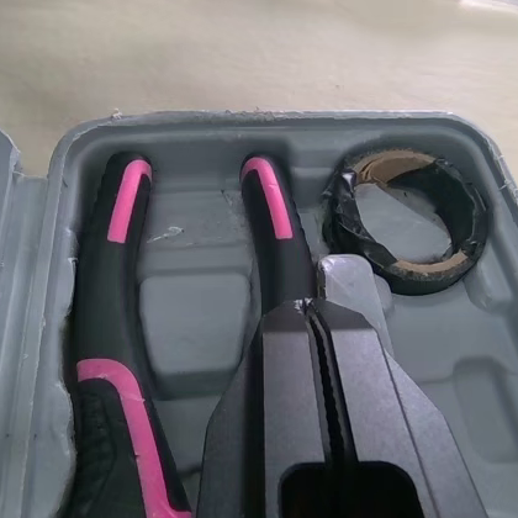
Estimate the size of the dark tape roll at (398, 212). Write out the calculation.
True span ≈ 4.3 cm
Endpoints: (338, 173), (474, 262)
Span in pixels = √((474 - 338)² + (262 - 173)²) = 163 px
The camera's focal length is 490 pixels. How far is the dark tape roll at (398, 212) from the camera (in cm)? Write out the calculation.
Distance from the camera = focal length · true span / span in pixels = 490 · 4.3 / 163 = 12.9 cm
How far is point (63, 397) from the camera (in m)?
0.094
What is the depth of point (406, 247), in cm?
13.4
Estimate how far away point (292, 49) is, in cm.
18.6
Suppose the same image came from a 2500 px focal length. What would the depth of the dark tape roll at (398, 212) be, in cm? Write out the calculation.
Distance from the camera = focal length · true span / span in pixels = 2500 · 4.3 / 163 = 66.0 cm
